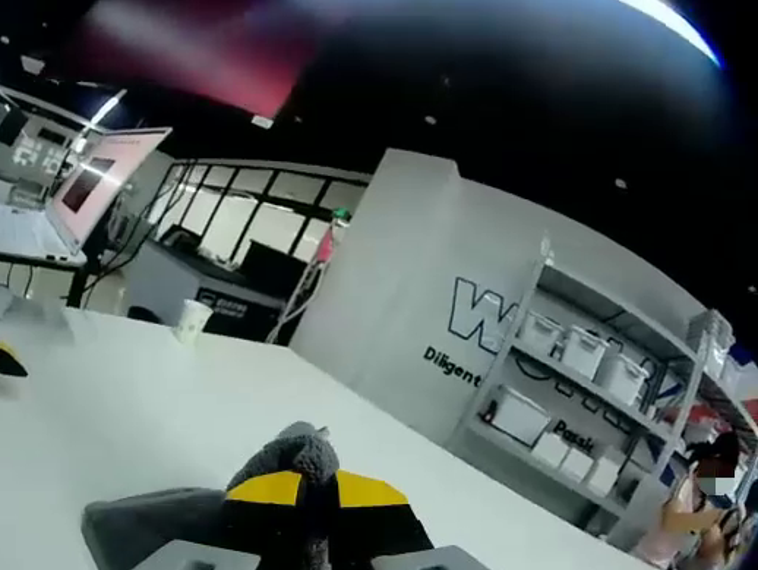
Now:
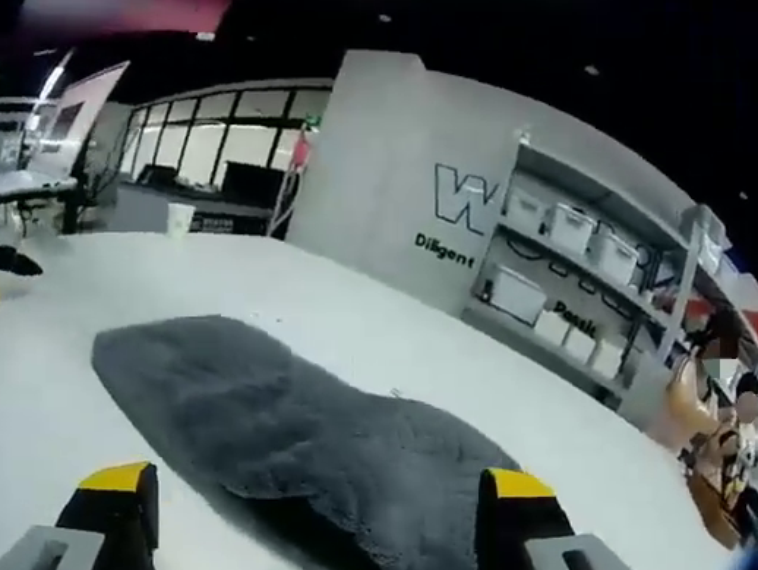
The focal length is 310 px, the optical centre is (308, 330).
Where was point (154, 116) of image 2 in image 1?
[192, 175]
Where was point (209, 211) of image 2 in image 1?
[225, 292]
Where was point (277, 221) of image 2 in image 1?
[288, 316]
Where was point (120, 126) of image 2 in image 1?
[158, 176]
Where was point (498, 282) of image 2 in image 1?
[502, 403]
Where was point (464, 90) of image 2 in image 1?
[493, 201]
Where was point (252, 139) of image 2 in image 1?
[280, 222]
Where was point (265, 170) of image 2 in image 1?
[287, 258]
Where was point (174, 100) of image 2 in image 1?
[214, 164]
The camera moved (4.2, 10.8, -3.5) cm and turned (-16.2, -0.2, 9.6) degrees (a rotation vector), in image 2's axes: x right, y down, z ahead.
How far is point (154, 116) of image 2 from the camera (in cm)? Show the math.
Match in image 1: (192, 175)
Lens distortion: too large to triangulate
Depth by eye ≈ 469.7 cm
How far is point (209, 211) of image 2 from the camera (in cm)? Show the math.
Match in image 1: (225, 292)
Lens distortion: too large to triangulate
Depth by eye ≈ 220.2 cm
